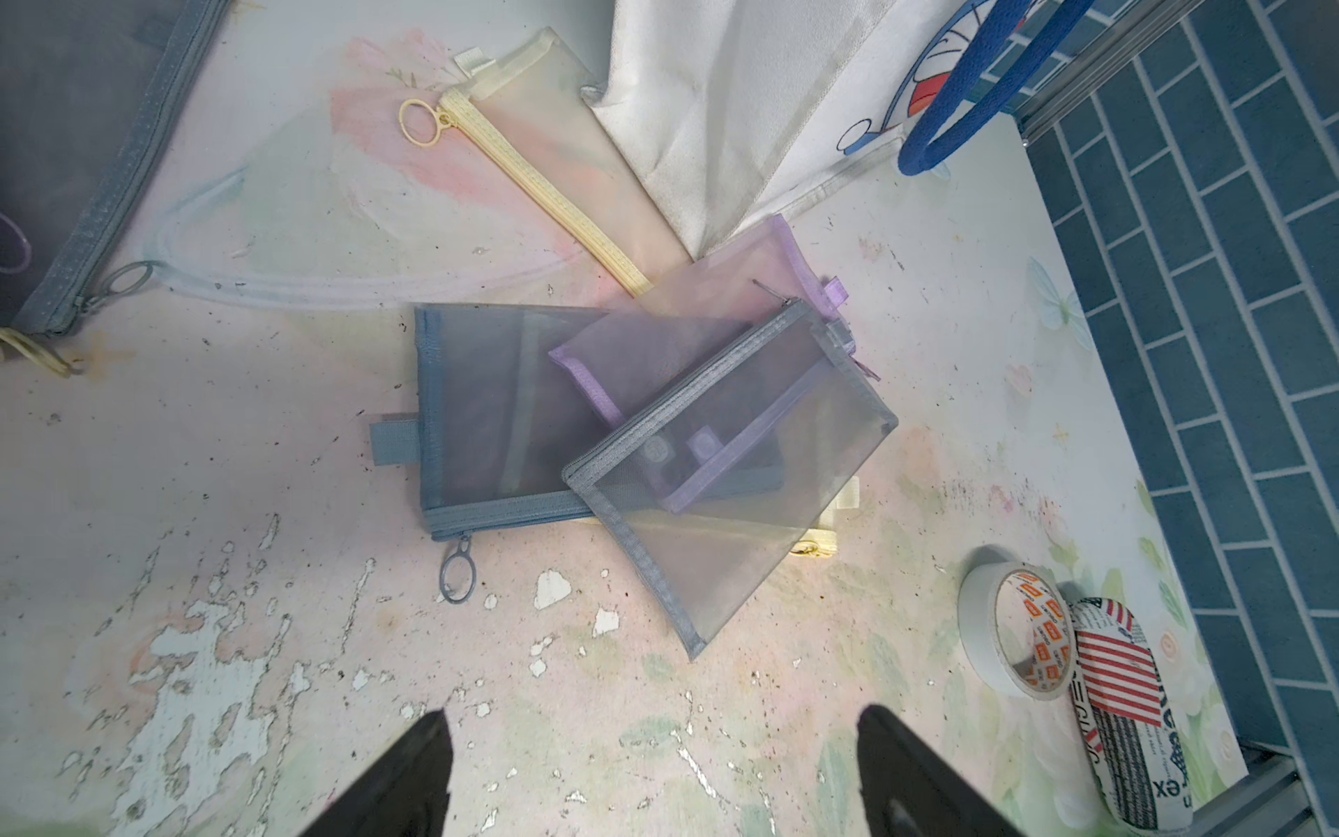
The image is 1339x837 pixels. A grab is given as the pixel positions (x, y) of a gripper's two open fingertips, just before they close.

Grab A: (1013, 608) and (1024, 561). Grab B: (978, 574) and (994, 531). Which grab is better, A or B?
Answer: A

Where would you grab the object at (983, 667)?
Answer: [[995, 550], [1002, 598]]

